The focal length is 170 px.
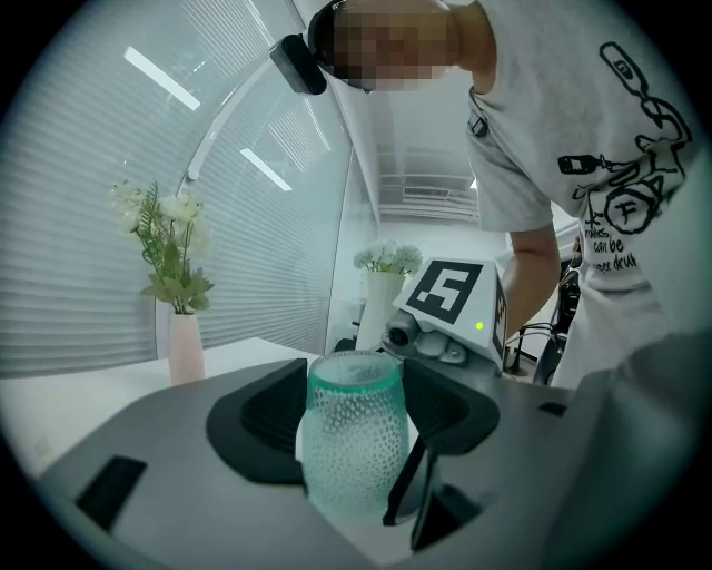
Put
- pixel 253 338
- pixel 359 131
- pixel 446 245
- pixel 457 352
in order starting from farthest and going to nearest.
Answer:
pixel 446 245, pixel 359 131, pixel 253 338, pixel 457 352

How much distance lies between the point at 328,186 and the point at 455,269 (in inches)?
46.89

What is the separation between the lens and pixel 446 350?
4.24 inches

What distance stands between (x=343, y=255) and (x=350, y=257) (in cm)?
25.6

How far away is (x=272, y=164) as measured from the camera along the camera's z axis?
1.841 ft

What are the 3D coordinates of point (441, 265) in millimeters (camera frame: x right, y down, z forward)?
(79, -16, 147)

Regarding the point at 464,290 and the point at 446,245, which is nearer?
the point at 464,290

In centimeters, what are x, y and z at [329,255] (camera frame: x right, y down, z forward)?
(-20.4, -20.2, 123.3)

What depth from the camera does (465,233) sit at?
340.0 cm

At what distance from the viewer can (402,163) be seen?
2662 millimetres

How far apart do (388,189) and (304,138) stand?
321.3 cm

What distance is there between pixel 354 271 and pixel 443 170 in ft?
9.001

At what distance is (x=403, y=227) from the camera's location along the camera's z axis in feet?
11.945

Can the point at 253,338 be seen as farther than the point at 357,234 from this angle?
No

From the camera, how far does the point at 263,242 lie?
0.597 metres

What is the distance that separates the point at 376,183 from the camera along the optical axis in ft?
9.184

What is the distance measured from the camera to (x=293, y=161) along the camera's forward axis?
0.680 metres
